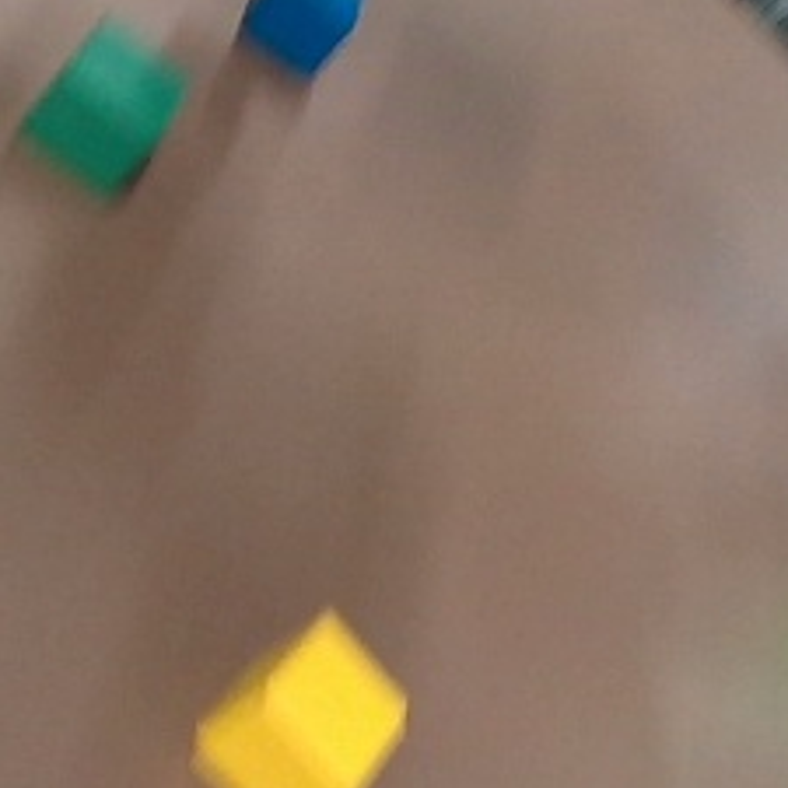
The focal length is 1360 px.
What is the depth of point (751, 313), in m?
1.107
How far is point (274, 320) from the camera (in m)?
0.681
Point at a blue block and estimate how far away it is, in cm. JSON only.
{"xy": [306, 12], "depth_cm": 78.7}
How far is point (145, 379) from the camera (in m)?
0.597
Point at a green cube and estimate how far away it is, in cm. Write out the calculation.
Position in the image: (110, 103)
Edge pixels: (69, 167), (148, 48)
Apparent size = √((148 − 69)² + (167 − 48)²) = 143 px
Physical size ≈ 6.7 cm
Depth = focal length × physical size / apparent size = 1360 × 6.7 / 143 = 63.7 cm
